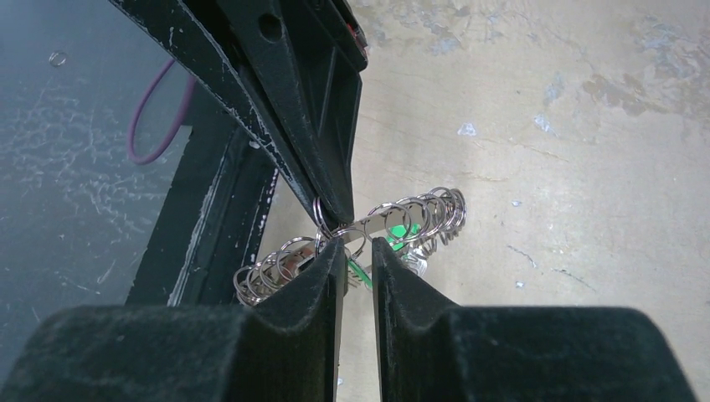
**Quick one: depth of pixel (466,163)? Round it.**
Pixel (466,163) sits about 34 centimetres away.

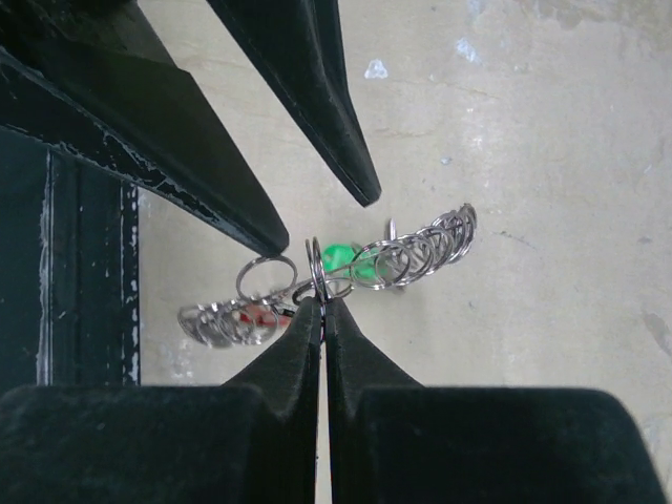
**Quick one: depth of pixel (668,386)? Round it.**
Pixel (668,386) sits about 32 centimetres away.

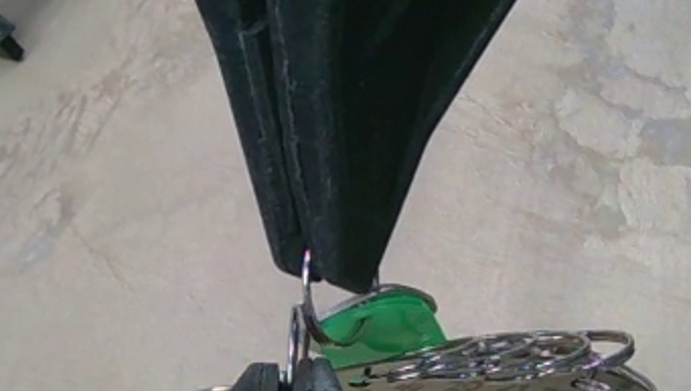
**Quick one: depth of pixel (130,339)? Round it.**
Pixel (130,339) sits about 36 centimetres away.

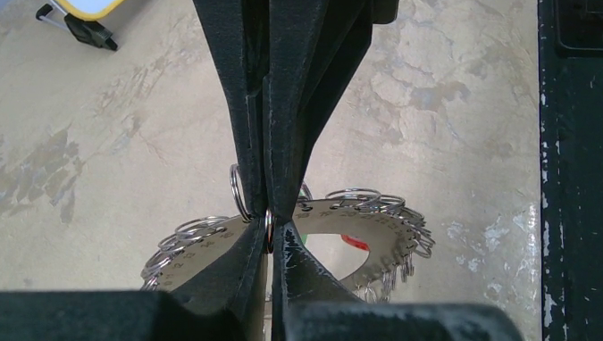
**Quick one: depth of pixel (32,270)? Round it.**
Pixel (32,270) sits about 31 centimetres away.

